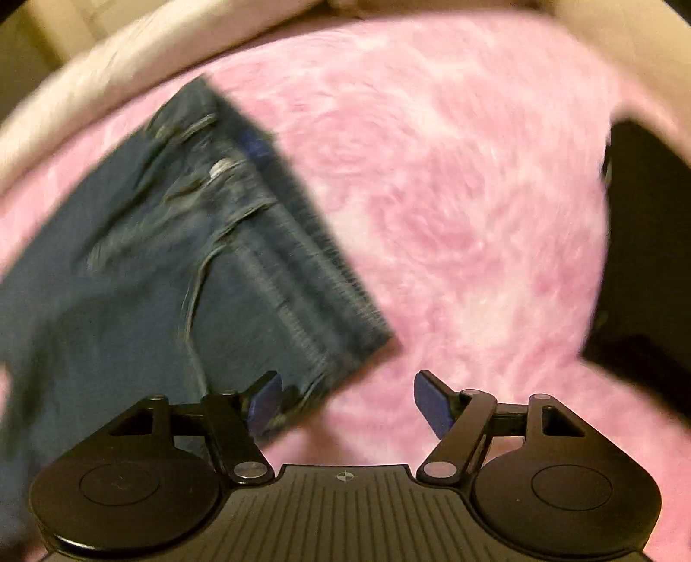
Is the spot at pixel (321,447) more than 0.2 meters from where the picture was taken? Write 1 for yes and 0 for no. 0
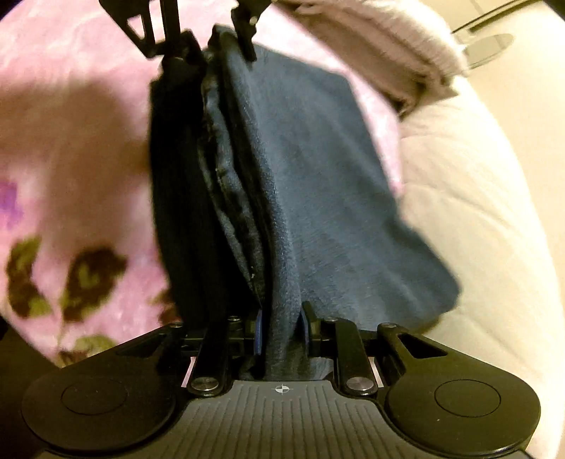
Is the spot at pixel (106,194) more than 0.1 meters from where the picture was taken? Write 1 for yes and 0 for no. 1
